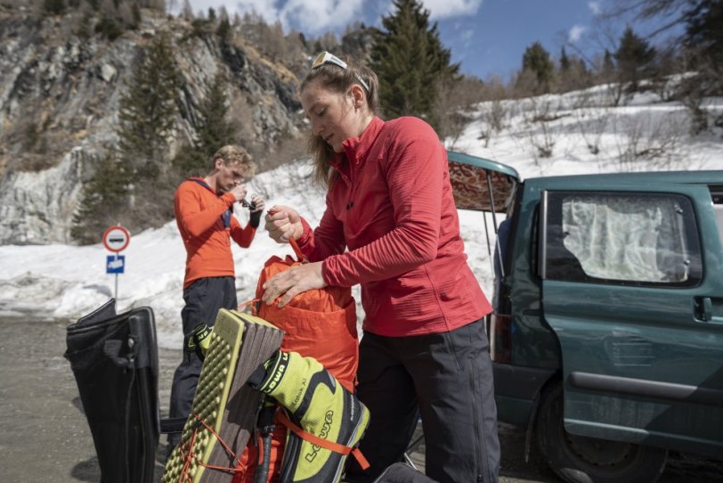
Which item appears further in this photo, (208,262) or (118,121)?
(118,121)

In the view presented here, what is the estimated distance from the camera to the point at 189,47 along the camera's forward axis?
43.6 meters

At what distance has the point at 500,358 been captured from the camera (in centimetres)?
289

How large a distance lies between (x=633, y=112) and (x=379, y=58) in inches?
457

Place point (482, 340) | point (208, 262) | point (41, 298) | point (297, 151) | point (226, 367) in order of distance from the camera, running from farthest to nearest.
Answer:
point (297, 151) > point (41, 298) > point (208, 262) > point (482, 340) > point (226, 367)

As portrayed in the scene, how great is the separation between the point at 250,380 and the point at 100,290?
963 cm

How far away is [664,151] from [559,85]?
503 inches

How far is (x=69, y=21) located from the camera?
4321cm

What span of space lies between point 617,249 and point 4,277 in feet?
48.4

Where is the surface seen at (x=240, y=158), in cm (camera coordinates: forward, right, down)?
(357, -93, -64)

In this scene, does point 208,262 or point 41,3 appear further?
point 41,3

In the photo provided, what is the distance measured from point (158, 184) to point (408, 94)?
12445 millimetres

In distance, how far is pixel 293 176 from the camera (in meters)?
16.3

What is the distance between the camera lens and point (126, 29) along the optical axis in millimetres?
43760

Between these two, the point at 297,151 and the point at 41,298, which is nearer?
the point at 41,298

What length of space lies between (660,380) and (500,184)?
1.67m

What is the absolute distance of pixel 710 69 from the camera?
13118 mm

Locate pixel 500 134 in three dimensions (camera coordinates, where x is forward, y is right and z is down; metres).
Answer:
(15.54, 4.67, -3.60)

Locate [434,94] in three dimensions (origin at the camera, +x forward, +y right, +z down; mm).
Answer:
(18550, 2941, -5901)

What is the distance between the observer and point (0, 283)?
33.7 feet

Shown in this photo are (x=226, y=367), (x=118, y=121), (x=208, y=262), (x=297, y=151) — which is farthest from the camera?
(x=118, y=121)

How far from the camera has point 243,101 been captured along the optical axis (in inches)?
1510

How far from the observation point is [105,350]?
130cm
